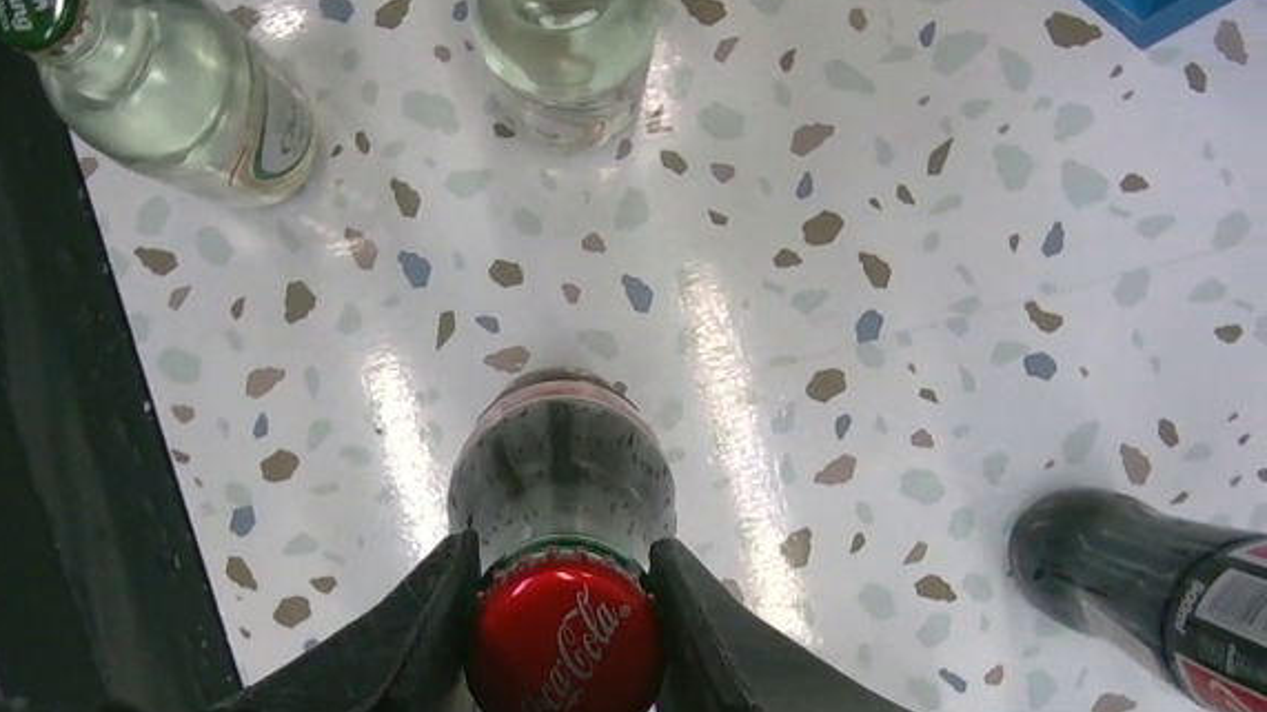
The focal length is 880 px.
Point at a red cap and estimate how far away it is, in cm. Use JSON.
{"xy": [569, 655], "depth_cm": 11.0}
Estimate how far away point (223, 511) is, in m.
0.416
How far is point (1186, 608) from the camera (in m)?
0.283
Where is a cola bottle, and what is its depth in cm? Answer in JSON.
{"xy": [1137, 577], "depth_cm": 31.1}
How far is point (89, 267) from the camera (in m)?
0.402
